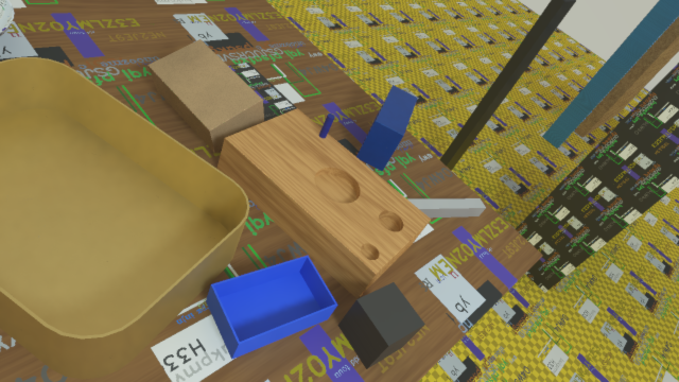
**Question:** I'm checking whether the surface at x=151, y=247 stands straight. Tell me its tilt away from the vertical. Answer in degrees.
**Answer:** 90

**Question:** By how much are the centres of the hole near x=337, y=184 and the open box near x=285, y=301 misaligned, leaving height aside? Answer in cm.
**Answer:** 14.8

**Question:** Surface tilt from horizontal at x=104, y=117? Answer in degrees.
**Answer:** 90

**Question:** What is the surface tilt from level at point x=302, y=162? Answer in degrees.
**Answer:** 0

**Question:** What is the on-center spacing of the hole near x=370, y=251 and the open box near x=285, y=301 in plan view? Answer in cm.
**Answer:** 10.1

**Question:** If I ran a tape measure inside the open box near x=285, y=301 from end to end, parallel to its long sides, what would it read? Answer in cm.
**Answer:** 9.6

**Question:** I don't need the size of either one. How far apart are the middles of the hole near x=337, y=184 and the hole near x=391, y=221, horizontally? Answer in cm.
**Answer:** 7.0

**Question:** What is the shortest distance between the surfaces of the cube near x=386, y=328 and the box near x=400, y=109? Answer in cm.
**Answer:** 21.7

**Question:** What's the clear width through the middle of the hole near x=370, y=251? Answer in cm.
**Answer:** 2.0

